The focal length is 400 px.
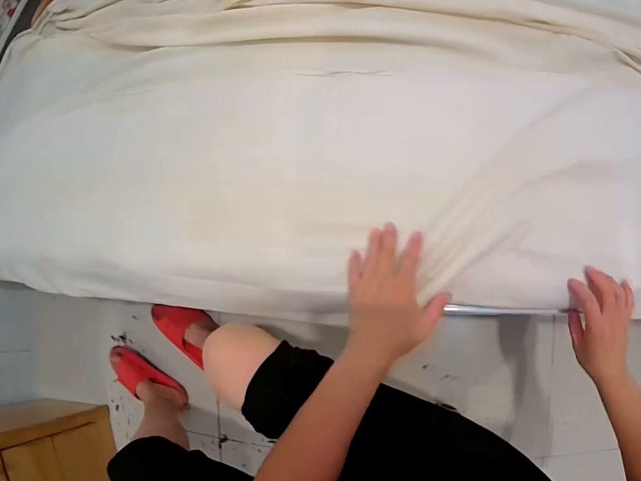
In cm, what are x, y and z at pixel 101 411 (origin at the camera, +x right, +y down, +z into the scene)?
(-64.7, 45.2, 91.8)

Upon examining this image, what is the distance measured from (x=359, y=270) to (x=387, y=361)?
12.3cm

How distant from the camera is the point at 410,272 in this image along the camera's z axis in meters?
0.456

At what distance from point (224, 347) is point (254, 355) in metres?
0.048

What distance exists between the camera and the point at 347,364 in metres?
0.413

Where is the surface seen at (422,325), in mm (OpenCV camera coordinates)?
(114, 97, 432)

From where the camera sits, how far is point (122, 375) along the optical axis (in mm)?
878

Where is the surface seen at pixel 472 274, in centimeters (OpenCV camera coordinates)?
(19.1, 4.3, 47.1)

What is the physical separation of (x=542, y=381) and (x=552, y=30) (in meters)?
0.758

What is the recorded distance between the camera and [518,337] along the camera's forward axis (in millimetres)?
808

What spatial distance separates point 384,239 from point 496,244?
5.60 inches

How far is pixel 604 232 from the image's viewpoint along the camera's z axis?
0.434 metres

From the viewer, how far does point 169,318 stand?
887 millimetres

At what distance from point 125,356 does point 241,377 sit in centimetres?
61.3

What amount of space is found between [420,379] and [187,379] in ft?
1.888

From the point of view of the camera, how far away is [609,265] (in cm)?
43.1

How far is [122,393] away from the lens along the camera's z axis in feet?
3.150

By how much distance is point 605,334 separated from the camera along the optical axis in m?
0.389
